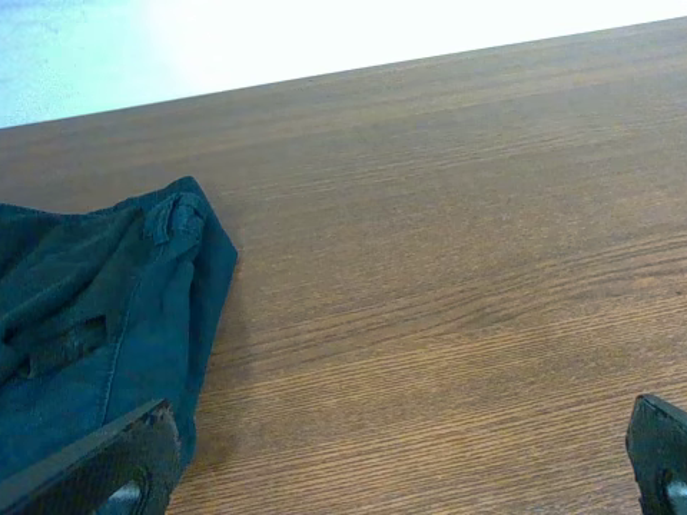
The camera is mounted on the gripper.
If we only count the gripper's forward direction, how far is the navy garment at pixel (88, 292) from the fingertips, in cm? 14.7 cm
Where does the navy garment at pixel (88, 292) sit, left or right, with respect to the gripper? left
